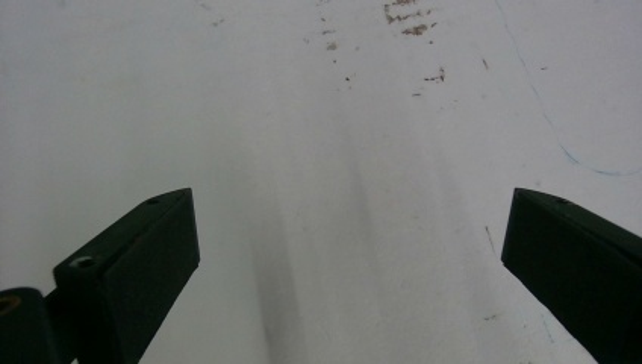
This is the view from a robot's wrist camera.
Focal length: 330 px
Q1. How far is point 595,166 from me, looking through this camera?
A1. Close to 7.5 in.

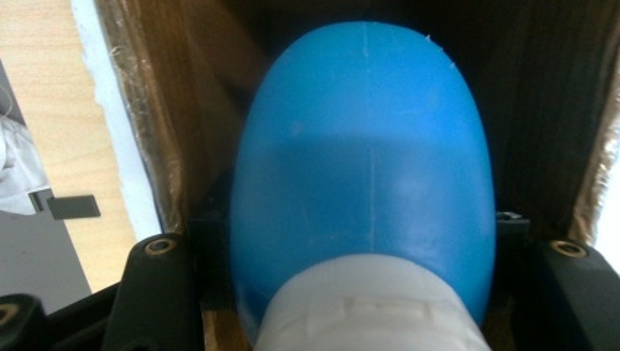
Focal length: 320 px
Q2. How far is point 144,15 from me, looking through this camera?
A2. Close to 2.6 in.

